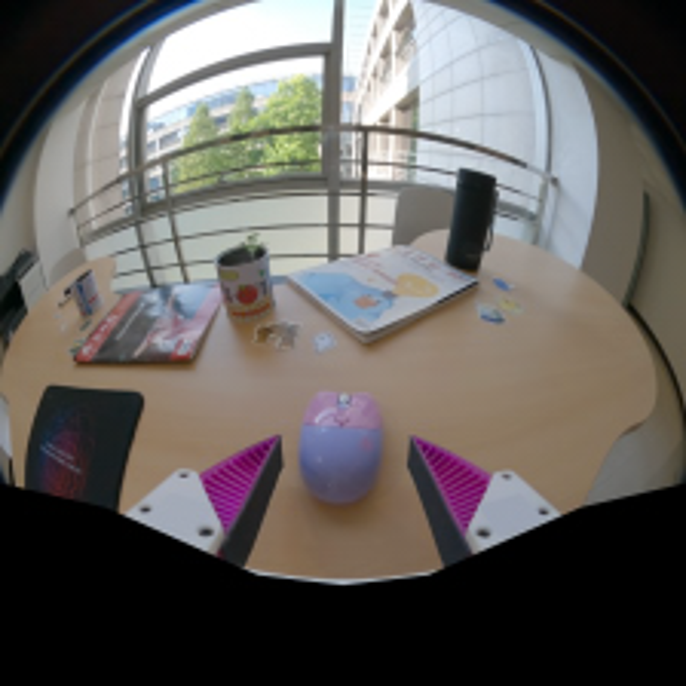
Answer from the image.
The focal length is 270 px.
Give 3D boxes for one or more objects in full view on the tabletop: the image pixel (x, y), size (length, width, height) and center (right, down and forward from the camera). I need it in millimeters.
- purple computer mouse: [341, 439]; [86, 58, 43]; [-1, 81, 193] mm

